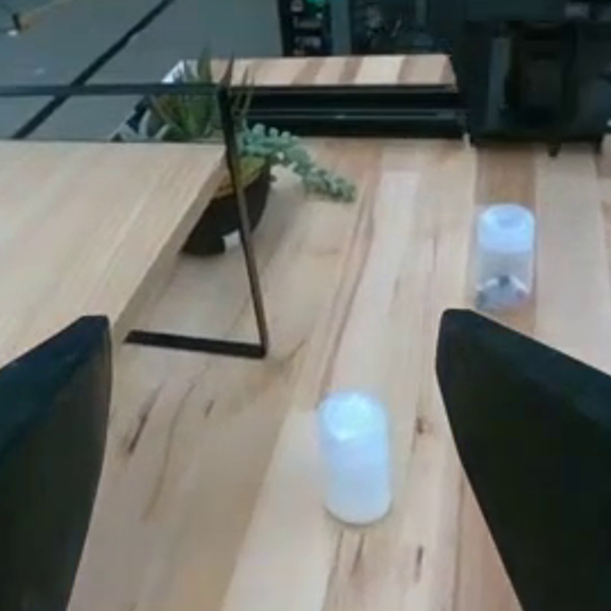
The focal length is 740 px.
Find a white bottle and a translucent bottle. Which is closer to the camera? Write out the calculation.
White bottle: pixel (350, 414), depth ≈ 33.6 cm
Translucent bottle: pixel (507, 221), depth ≈ 44.3 cm
Comparison: 33.6 < 44.3
Closer to the camera: white bottle
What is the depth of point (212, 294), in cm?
52.6
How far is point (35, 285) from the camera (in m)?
0.31
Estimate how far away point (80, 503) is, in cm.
9.0
